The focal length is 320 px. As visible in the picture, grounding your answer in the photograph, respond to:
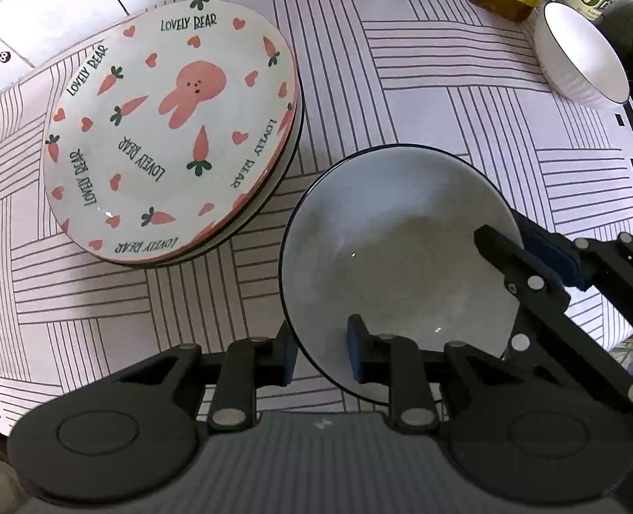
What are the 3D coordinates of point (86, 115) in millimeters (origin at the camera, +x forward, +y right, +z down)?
(185, -176, -111)

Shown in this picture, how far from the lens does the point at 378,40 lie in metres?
0.213

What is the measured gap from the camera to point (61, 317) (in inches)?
7.72

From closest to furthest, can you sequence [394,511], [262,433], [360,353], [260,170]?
[394,511] < [262,433] < [360,353] < [260,170]

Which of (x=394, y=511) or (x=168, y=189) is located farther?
(x=168, y=189)

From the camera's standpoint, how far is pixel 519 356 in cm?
10.9

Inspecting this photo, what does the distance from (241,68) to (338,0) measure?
11.9cm

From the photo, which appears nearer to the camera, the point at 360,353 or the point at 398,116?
the point at 360,353

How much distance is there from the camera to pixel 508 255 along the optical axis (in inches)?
5.59

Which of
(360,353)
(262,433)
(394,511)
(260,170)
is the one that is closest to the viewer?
(394,511)

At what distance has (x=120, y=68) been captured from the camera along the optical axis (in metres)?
0.186

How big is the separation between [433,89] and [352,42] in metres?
0.072

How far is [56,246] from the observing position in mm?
200

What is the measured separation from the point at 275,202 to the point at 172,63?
0.137 meters

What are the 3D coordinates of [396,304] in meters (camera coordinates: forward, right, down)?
(0.192, 0.048, 0.029)

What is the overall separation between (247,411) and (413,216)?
0.480ft

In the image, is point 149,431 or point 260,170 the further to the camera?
point 260,170

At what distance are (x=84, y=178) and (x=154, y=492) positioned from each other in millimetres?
224

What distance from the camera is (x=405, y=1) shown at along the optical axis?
0.214 metres

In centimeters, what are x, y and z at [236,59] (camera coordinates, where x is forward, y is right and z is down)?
(18.9, -5.5, -13.6)

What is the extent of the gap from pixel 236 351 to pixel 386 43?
9.60 inches

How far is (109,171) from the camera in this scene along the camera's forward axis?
0.632 ft

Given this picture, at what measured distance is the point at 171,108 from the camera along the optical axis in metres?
0.194
